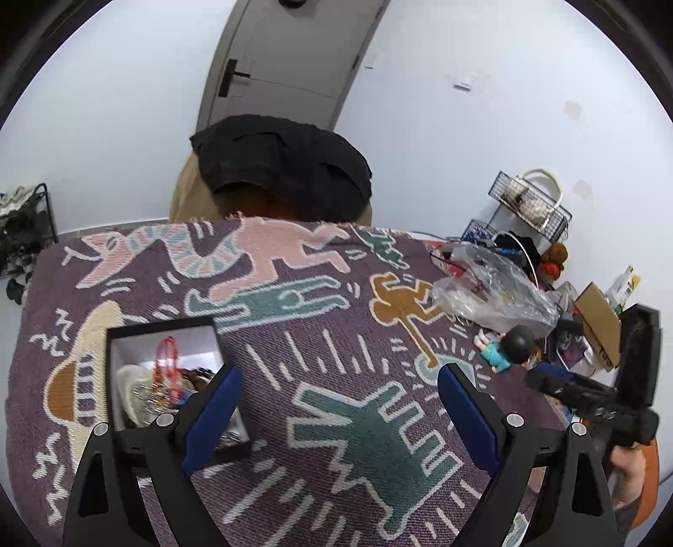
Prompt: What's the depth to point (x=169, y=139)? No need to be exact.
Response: It's roughly 103 cm from the lens.

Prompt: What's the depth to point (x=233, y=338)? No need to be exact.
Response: Its depth is about 26 cm.

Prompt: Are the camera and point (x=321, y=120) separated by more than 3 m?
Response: No

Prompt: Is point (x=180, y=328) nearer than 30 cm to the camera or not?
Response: Yes

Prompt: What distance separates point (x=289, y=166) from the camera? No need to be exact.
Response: About 56 cm from the camera.

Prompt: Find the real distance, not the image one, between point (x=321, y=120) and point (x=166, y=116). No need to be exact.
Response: roughly 98 cm

